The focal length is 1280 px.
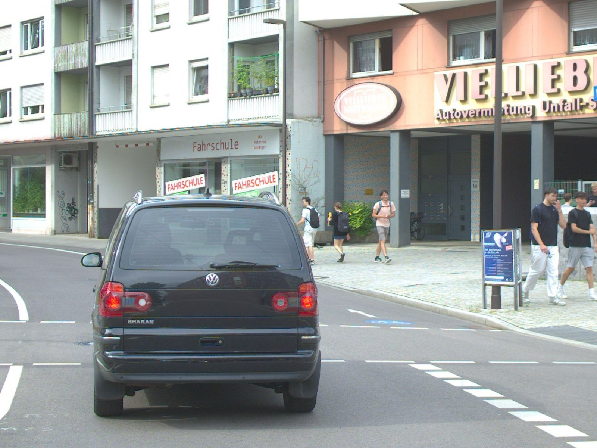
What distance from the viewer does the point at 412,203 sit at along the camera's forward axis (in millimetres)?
38791

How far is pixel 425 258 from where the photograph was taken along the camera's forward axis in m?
34.1

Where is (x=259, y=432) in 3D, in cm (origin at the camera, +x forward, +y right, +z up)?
(943, -28, -152)

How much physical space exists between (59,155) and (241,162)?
13.2m

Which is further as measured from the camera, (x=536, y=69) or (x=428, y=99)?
(x=428, y=99)

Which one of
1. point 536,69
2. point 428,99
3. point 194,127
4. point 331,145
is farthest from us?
point 194,127

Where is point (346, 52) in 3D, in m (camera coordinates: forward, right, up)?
(40.92, 1.52, 5.45)

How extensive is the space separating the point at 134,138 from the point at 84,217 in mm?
7196

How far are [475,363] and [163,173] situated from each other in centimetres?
3858

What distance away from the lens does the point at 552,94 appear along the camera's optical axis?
34.2 meters

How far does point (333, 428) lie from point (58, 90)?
45755mm

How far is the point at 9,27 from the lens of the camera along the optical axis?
57.5 meters

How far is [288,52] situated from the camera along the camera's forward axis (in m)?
43.0

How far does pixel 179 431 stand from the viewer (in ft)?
31.2

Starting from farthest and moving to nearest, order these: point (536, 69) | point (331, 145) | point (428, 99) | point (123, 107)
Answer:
1. point (123, 107)
2. point (331, 145)
3. point (428, 99)
4. point (536, 69)

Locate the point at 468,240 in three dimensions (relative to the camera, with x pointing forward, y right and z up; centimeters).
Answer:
(4215, 561, -53)

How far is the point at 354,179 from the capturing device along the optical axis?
4169cm

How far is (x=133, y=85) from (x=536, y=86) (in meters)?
21.0

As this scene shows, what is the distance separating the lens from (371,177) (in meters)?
42.5

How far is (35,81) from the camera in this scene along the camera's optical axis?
5538 centimetres

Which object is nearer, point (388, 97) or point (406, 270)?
point (406, 270)

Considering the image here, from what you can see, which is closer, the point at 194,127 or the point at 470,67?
the point at 470,67

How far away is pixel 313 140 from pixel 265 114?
2253mm
